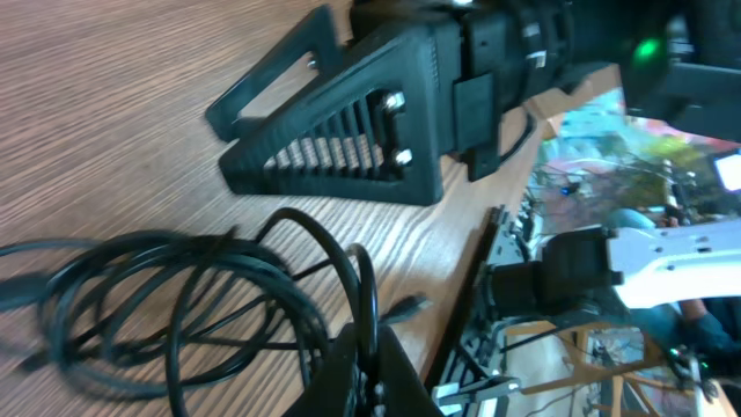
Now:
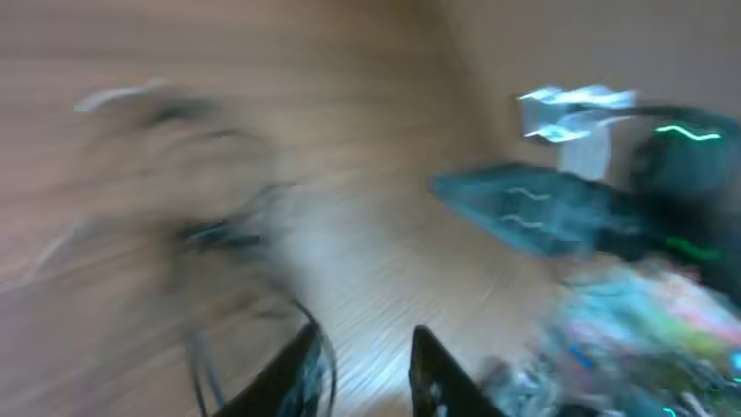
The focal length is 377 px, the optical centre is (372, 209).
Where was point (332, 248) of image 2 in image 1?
hidden
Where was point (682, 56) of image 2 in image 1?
out of view
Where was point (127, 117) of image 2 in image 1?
out of view
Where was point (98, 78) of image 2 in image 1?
out of view
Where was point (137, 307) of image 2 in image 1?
[33, 235]
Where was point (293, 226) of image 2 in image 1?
hidden
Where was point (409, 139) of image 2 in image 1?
out of view
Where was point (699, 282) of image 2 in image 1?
moved
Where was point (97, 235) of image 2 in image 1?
out of view
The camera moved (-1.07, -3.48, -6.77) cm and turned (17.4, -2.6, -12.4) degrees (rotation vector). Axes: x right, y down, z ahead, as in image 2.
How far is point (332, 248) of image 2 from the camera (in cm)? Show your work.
Same point in image 1: hidden, so can't triangulate
Estimated depth ≈ 42.5 cm
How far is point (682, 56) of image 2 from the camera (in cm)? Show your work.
Same point in image 1: out of view, so can't triangulate
Estimated depth ≈ 68.7 cm
